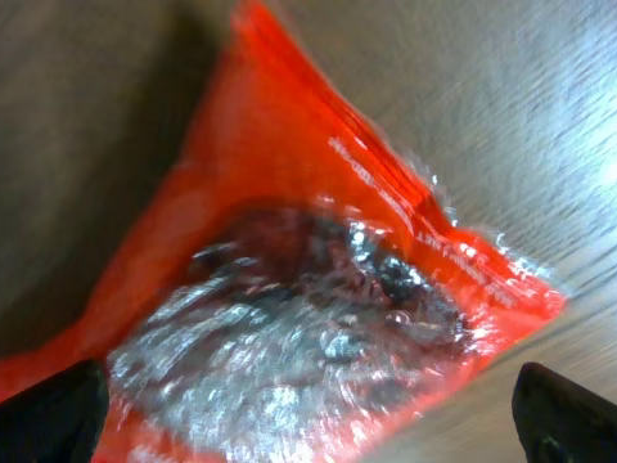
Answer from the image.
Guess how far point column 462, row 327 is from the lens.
0.13 meters

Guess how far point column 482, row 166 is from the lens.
0.11 meters

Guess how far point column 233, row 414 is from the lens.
0.15 meters

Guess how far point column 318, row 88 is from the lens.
0.10 meters

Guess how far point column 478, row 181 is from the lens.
0.11 meters

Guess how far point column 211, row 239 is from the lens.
0.12 meters

